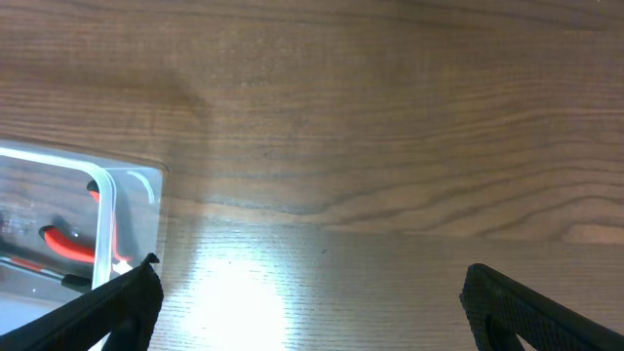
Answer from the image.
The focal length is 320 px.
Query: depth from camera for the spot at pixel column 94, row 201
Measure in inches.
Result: 12.3 inches
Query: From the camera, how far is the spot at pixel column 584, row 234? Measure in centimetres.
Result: 28.9 centimetres
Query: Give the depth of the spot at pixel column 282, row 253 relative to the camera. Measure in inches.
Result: 12.1 inches
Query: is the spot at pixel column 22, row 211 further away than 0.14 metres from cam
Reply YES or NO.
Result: YES
